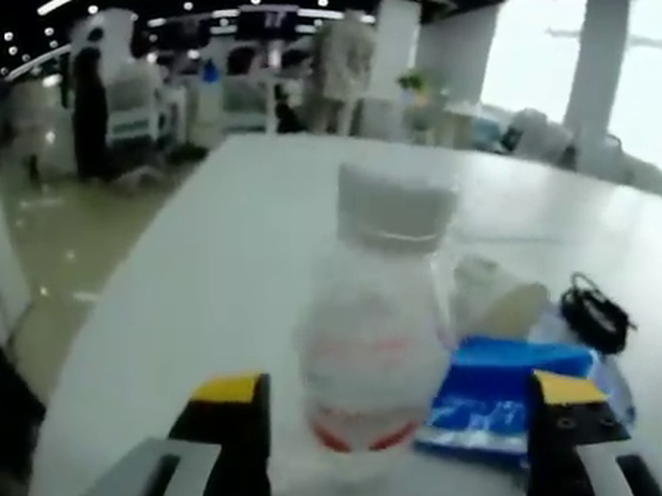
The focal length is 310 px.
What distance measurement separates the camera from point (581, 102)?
202.4 centimetres

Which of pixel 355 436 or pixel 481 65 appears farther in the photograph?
pixel 481 65

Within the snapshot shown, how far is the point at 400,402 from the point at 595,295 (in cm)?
34.4

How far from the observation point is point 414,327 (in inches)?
3.25

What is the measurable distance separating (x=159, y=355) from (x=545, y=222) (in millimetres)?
632

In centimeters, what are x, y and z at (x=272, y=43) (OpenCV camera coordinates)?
(-64.5, -191.0, 248.1)

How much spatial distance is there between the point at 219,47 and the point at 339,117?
159.9 centimetres

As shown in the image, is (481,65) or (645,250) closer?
(645,250)

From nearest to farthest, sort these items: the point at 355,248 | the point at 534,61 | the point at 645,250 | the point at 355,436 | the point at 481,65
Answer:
the point at 355,248 → the point at 355,436 → the point at 645,250 → the point at 534,61 → the point at 481,65

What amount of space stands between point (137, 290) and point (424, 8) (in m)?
6.584

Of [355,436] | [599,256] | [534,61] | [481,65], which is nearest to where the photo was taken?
[355,436]

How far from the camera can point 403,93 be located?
306.8 cm

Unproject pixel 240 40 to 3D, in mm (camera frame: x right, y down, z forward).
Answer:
(-956, -1920, 2400)

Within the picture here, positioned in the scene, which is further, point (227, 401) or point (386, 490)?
point (386, 490)

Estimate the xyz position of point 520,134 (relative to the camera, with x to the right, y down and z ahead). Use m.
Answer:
(1.441, -0.909, 2.004)

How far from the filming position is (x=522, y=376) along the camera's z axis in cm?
15.6

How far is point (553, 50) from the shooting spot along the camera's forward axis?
228.5 cm

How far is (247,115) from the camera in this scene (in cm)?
216.0

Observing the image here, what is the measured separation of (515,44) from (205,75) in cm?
378.3

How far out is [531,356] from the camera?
0.157 m

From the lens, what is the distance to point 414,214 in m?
0.068

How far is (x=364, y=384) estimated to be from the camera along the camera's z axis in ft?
0.280

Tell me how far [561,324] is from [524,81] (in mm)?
3963
